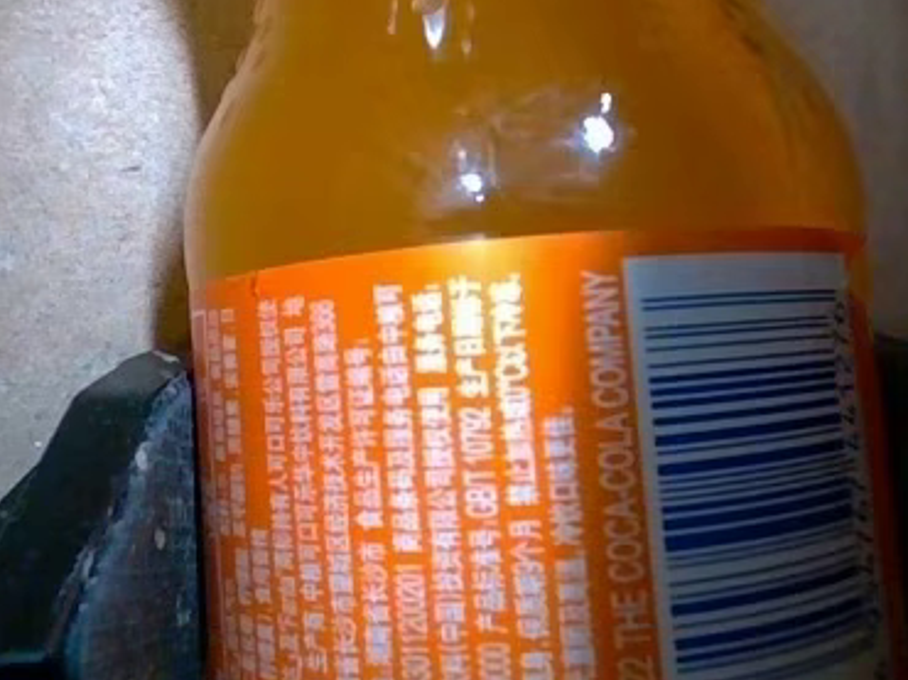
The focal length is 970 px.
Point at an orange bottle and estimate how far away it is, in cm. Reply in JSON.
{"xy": [521, 158], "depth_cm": 6.9}
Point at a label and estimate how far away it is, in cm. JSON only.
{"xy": [548, 497], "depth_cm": 6.4}
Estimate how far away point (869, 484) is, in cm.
7.2
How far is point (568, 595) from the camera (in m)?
0.064
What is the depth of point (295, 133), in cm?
7.6
